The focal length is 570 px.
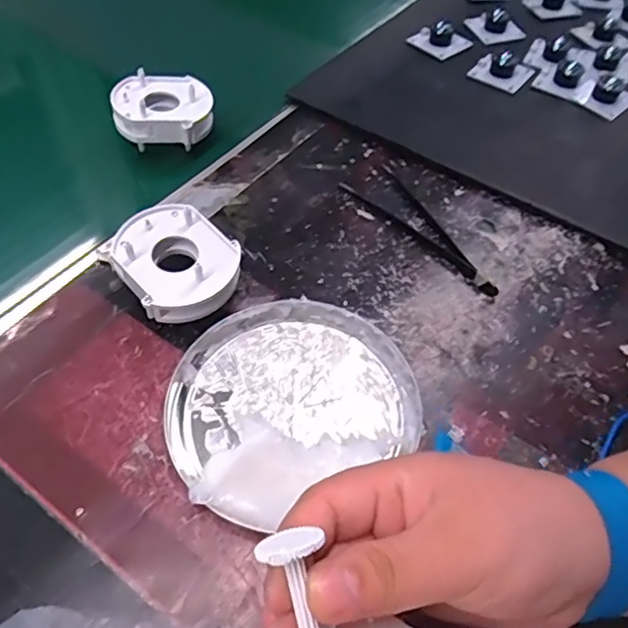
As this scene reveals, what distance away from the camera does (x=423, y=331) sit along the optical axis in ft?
1.113

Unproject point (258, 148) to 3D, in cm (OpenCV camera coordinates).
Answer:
(-4.2, -12.6, 43.7)

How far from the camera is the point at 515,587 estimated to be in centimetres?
17.2

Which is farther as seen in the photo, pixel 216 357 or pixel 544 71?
pixel 544 71

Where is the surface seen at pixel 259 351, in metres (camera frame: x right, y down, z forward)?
(-0.031, 0.021, 0.327)

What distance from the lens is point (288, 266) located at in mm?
366

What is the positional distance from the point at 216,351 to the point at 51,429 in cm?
9.4

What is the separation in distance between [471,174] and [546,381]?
0.166 m

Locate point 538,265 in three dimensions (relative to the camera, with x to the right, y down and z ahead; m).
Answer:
(0.145, -0.031, 0.371)

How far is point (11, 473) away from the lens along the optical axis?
11.07 inches

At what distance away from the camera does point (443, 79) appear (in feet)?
1.639

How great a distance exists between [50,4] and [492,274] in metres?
0.658

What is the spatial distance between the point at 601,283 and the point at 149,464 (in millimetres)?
291

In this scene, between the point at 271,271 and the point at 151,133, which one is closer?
the point at 271,271

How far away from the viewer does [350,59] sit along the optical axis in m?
0.501

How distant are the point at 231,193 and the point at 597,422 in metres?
0.272

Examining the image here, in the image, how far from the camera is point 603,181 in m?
0.408

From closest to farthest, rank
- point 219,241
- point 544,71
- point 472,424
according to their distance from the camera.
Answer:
point 472,424
point 219,241
point 544,71

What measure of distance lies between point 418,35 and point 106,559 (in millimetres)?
491

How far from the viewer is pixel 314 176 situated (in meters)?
0.420

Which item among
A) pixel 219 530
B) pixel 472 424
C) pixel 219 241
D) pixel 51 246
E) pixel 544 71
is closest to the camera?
pixel 219 530

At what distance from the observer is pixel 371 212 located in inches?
15.58

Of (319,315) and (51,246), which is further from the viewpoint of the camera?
(51,246)
